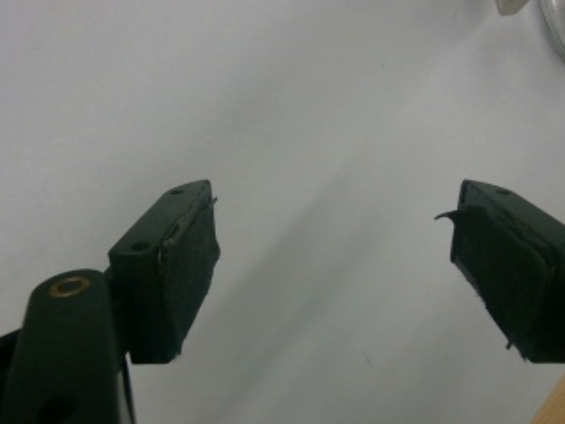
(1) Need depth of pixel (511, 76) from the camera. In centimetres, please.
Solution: Maybe 19.6 centimetres.
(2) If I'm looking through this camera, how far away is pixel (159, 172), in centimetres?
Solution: I'd say 18.7 centimetres.
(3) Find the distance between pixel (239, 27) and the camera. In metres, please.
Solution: The camera is 0.200 metres from pixel (239, 27).
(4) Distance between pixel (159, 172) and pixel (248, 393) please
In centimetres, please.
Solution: That's roughly 11.0 centimetres.
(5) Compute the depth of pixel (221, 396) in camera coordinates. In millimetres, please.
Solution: It's 171 millimetres away.
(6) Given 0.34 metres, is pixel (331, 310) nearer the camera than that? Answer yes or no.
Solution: Yes.
